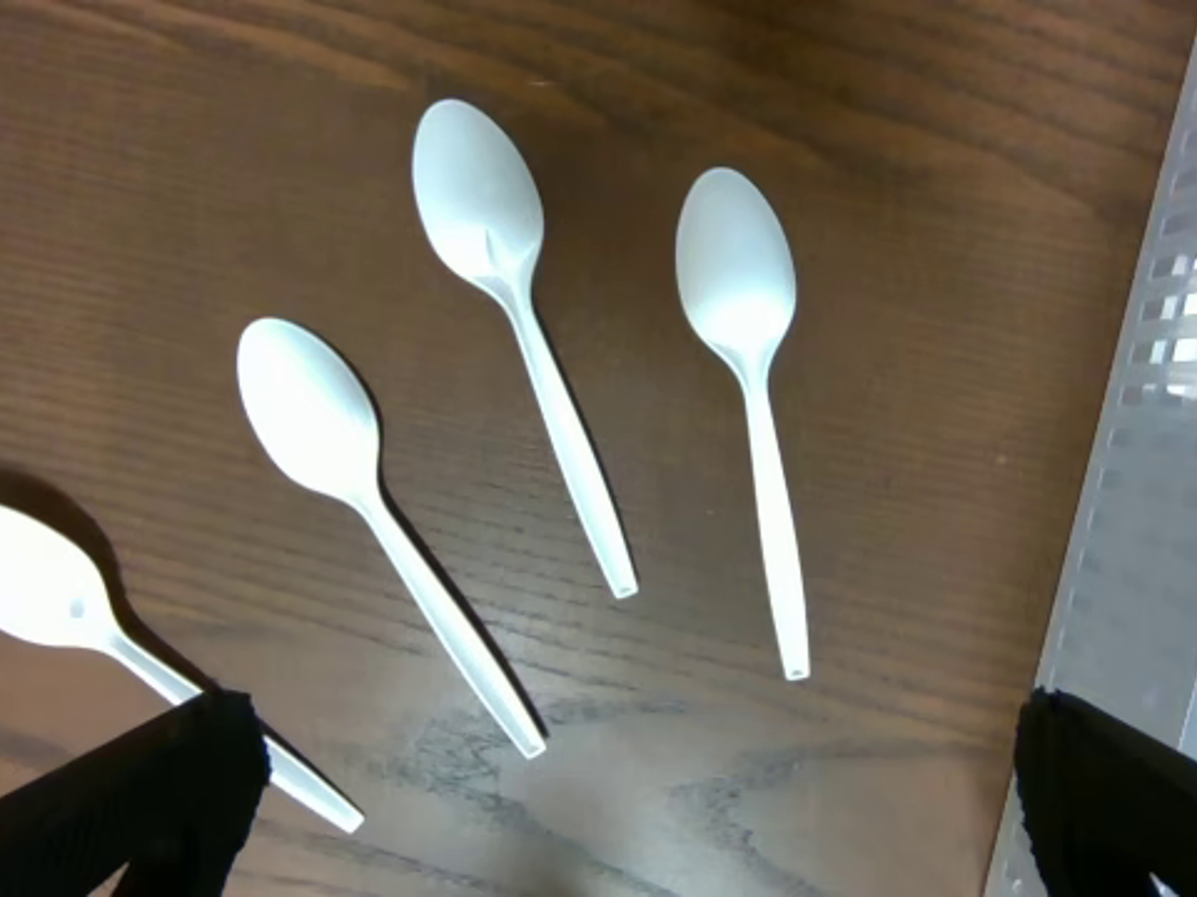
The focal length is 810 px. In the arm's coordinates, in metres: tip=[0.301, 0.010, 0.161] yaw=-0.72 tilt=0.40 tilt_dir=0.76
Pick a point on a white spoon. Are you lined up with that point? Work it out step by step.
White spoon: pixel (305, 397)
Where the gripper would land: (606, 520)
Gap right in the image ≈ -0.097 m
Gap up in the image ≈ 0.040 m
Image right, in the arm's axes = (cos(yaw), sin(yaw)) = (cos(-0.72), sin(-0.72)) = (0.752, -0.659)
Image up, in the arm's axes = (-sin(yaw), cos(yaw)) = (0.659, 0.752)
Move = gap right · image right + gap up · image up = -0.097 · (0.752, -0.659) + 0.040 · (0.659, 0.752) = (-0.047, 0.094) m
New position = tip + move = (0.301, 0.010) + (-0.047, 0.094) = (0.254, 0.104) m
Distance to move = √((-0.047)² + 0.094²) = 0.105 m
Lined up (within 0.02 m)? 0.105 ≥ 0.02, so no
